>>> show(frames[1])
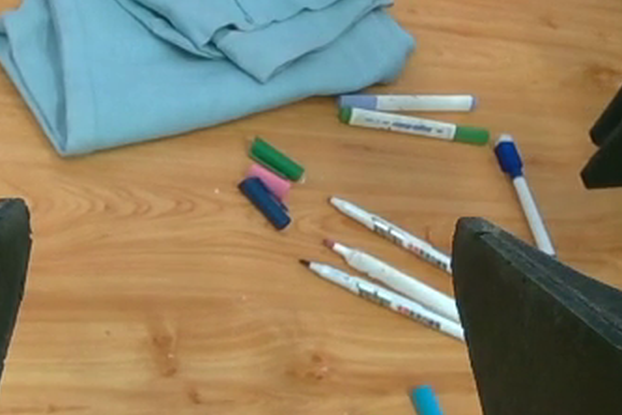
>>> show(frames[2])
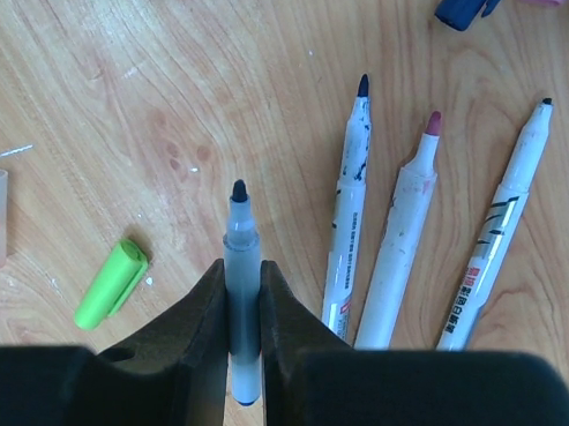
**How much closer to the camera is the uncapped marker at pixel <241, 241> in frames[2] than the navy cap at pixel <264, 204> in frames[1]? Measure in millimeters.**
381 millimetres

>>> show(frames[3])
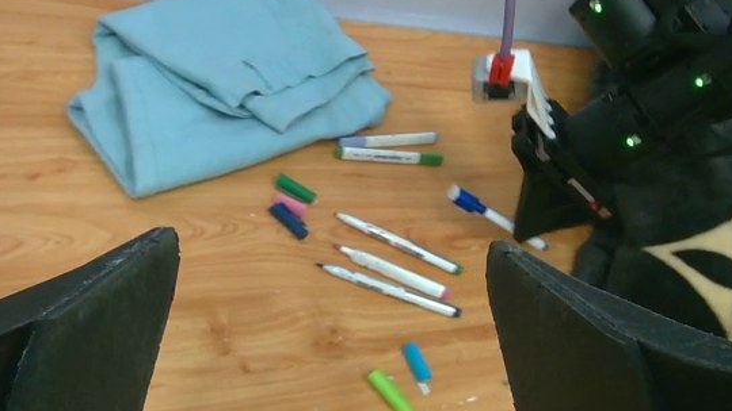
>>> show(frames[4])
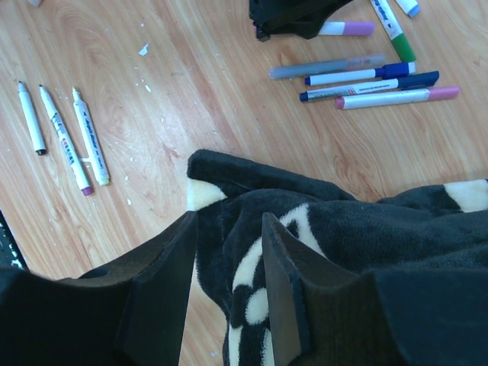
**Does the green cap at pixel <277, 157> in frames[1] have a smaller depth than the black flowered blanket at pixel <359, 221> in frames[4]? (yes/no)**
no

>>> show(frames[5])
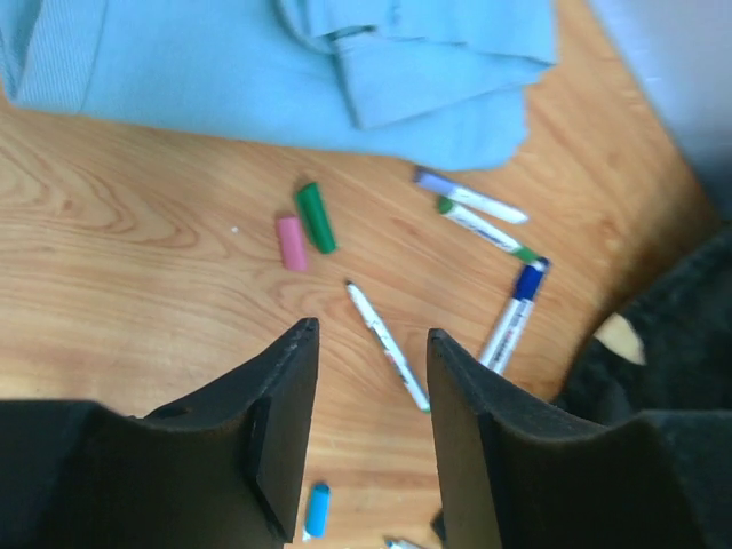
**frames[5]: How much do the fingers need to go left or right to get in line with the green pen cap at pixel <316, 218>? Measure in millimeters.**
34 millimetres to the left

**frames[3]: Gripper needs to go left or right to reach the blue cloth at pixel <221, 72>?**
left

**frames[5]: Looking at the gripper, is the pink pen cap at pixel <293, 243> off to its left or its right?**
left

